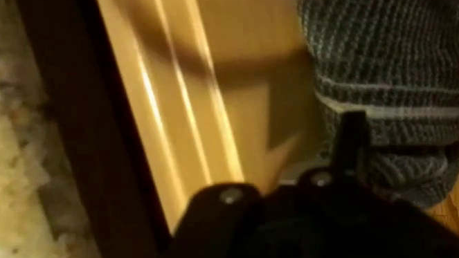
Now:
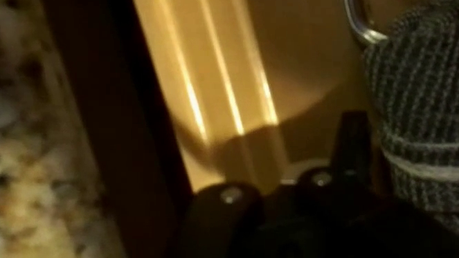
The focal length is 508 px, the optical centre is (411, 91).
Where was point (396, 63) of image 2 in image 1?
[324, 10]
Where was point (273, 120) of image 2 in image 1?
[205, 50]
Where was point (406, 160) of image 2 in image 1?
[333, 100]
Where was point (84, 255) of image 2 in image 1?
[27, 149]
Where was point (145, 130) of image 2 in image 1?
[94, 63]
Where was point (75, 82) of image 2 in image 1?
[22, 5]
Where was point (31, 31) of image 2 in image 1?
out of view
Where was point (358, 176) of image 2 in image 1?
on the gripper
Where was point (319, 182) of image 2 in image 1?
on the gripper
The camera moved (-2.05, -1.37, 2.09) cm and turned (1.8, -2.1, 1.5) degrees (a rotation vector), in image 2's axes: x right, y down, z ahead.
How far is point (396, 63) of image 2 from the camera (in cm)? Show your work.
Same point in image 1: (324, 10)
Lens distortion: small
Without the rotation = (324, 10) rotated by (-1.8, 2.1, -1.5) degrees = (342, 29)
Parallax in x = 342 - 396 = -54 px
Pixels from centre = 342 - 411 = -69 px
Depth = (focal length · move right - pixels from centre · move ahead) / parallax = (508 · (-2.05) - (-69) · 2.09) / (-54) = (-1041.4 - (-144.21)) / (-54) = -897.19 / (-54) = 16.6 cm
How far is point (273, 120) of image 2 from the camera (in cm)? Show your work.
Same point in image 1: (205, 50)
Lens distortion: small
Without the rotation = (205, 50) rotated by (-1.8, 2.1, -1.5) degrees = (226, 72)
Parallax in y = 72 - 120 = -48 px
Pixels from centre = 72 - 91 = -19 px
Depth = (focal length · move down - pixels from centre · move ahead) / parallax = (508 · (-1.37) - (-19) · 2.09) / (-48) = (-695.96 - (-39.71)) / (-48) = -656.25 / (-48) = 13.7 cm
